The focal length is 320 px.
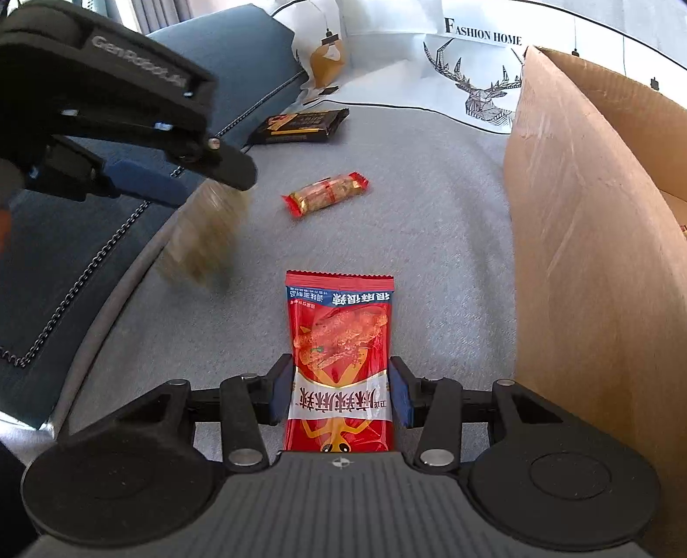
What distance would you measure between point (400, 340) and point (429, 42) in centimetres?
46.1

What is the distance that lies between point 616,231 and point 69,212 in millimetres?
291

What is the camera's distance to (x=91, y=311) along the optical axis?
0.618ft

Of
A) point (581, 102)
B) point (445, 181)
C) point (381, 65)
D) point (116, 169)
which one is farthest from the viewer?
point (381, 65)

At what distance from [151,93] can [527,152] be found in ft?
0.772

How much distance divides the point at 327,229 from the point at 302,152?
123 mm

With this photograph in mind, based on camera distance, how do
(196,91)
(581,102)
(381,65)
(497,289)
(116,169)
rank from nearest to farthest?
(196,91) → (581,102) → (116,169) → (497,289) → (381,65)

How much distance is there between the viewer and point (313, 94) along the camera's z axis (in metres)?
0.438

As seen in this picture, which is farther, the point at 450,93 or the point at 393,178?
the point at 450,93

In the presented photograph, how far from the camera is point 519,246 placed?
0.204m

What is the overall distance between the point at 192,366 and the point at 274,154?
0.234 m

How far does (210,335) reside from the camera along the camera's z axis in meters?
0.193

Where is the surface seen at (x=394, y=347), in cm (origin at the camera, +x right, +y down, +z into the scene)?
(2.9, 3.8, 18.0)

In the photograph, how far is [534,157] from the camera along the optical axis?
18.3cm

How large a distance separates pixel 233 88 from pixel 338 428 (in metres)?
0.348

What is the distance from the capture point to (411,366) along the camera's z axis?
6.76 inches

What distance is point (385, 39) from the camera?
40.6 centimetres

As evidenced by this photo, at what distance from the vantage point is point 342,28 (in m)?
0.397

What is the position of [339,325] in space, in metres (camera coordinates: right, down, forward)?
(-0.002, 0.020, 0.137)

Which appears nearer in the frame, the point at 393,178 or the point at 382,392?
the point at 382,392

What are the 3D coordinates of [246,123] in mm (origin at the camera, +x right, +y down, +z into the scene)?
(-114, -183, 339)

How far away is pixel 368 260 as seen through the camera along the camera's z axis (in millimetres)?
219

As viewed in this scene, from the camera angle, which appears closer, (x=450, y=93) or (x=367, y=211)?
(x=367, y=211)
